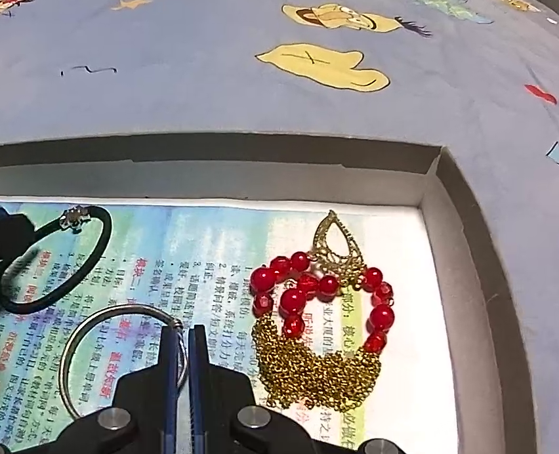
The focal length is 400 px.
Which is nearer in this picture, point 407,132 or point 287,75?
point 407,132

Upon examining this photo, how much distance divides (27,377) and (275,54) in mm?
278

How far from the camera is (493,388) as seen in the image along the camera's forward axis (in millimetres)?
108

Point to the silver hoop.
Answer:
(118, 355)

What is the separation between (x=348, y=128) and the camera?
23.3cm

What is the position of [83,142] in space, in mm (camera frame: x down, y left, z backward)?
(-38, 84, -159)

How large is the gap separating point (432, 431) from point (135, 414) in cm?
9.8

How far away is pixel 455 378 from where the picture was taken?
0.129 m

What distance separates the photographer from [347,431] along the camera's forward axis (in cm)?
11.9

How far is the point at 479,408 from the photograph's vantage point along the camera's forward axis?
0.111 metres

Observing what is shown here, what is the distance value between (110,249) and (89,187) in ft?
0.117

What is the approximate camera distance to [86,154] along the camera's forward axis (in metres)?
0.163

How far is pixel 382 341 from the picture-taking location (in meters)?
0.139

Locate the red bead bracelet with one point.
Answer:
[311,290]

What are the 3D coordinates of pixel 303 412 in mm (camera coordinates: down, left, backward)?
(60, -10, -122)

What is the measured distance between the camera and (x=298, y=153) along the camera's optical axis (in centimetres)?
16.5

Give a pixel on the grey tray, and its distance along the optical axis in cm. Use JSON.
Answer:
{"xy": [466, 231], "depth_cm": 14.4}

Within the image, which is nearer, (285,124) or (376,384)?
(376,384)

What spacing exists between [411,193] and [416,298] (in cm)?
4.7

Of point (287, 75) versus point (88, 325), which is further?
point (287, 75)
